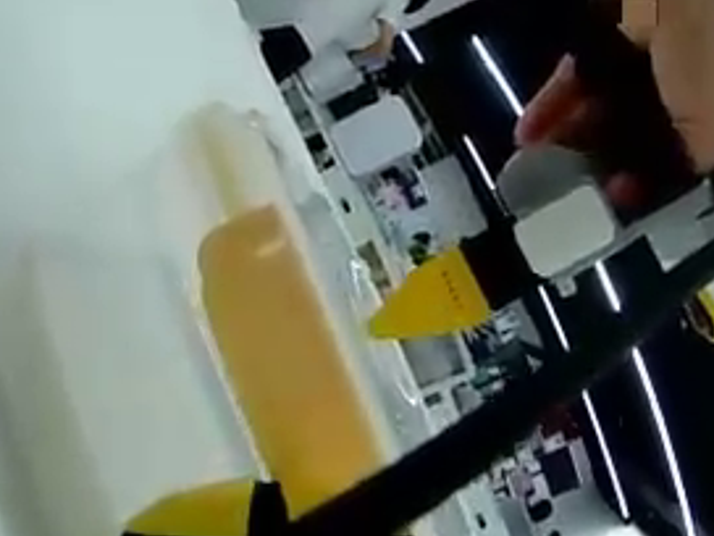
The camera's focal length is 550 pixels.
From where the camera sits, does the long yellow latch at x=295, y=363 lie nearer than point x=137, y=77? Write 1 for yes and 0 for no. 1
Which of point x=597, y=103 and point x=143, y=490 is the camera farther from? point x=597, y=103
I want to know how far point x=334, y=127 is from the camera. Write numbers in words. two hundred sixty-eight centimetres
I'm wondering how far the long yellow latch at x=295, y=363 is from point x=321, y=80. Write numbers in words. two hundred eighty-two centimetres
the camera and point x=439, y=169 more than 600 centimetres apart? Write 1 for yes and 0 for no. 0
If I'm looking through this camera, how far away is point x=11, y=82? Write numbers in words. seventeen centimetres
